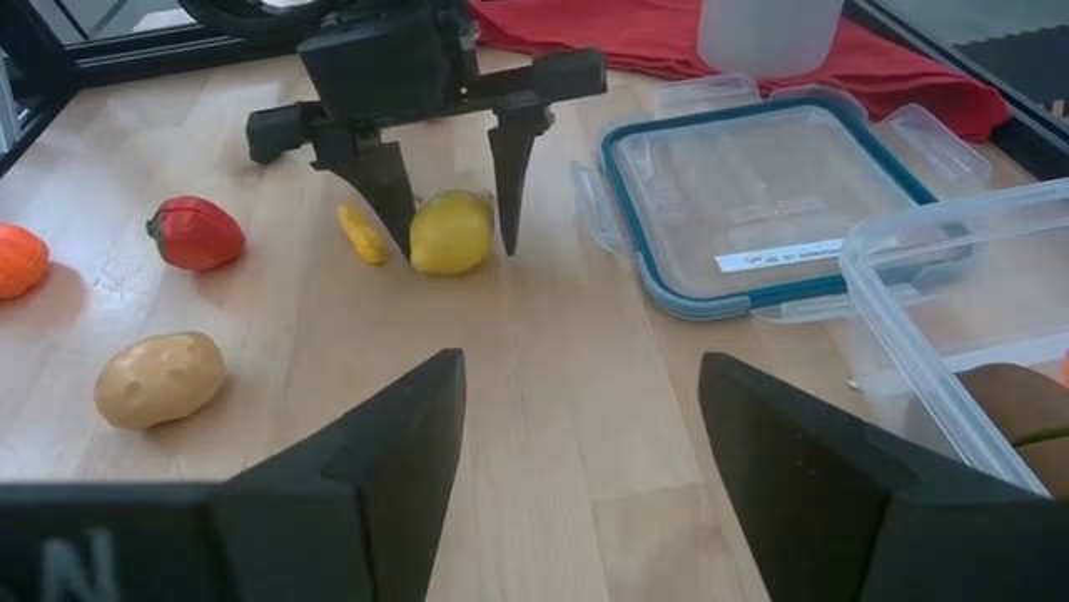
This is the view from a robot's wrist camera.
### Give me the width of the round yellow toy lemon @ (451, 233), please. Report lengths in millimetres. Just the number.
45

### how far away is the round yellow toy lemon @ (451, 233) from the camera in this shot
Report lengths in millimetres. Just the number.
288

